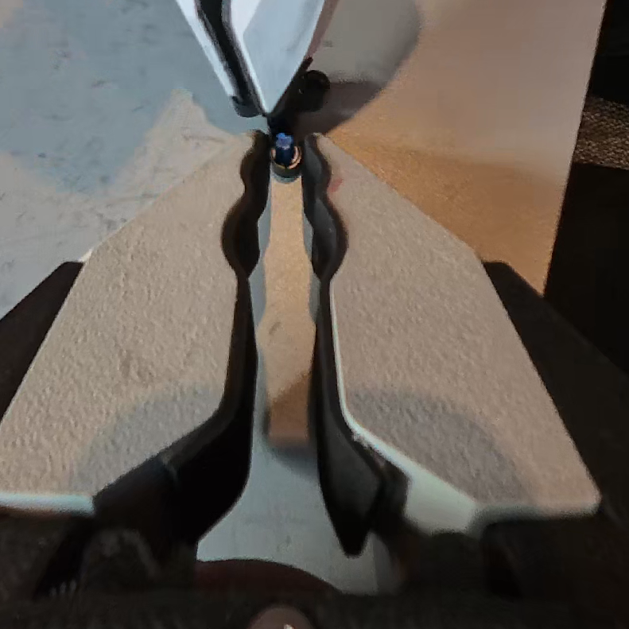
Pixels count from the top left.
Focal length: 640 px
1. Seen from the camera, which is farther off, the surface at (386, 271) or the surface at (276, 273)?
The surface at (276, 273)
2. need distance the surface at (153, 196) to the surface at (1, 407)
84 mm
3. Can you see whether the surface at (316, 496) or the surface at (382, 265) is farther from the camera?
The surface at (316, 496)
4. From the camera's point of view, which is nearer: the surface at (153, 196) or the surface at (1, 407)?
The surface at (1, 407)
